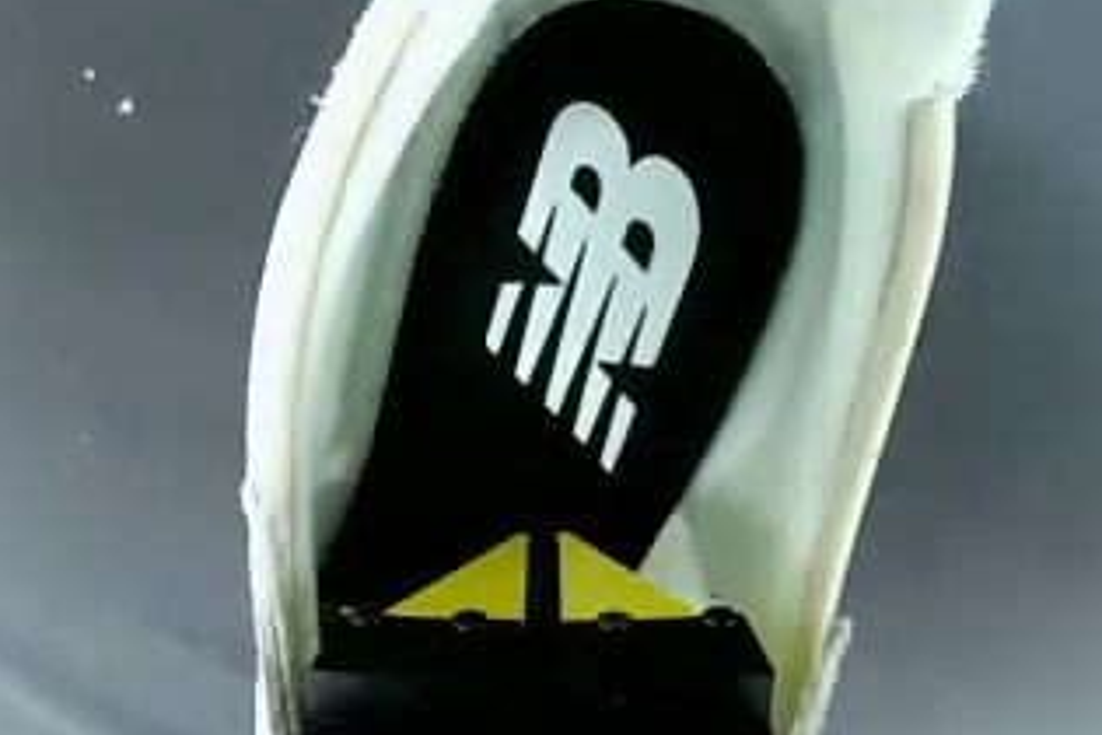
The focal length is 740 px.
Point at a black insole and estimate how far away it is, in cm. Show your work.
Position in the image: (606, 236)
Edge pixels: (415, 276), (737, 383)
Size in pixels = sqrt((737 - 415)^2 + (383 - 276)^2) = 339 px
True size: about 5.7 cm
Depth = focal length * true size / size in pixels = 740 * 5.7 / 339 = 12.4 cm
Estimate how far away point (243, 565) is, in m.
0.18
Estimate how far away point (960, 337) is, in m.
0.16
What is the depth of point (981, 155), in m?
0.15
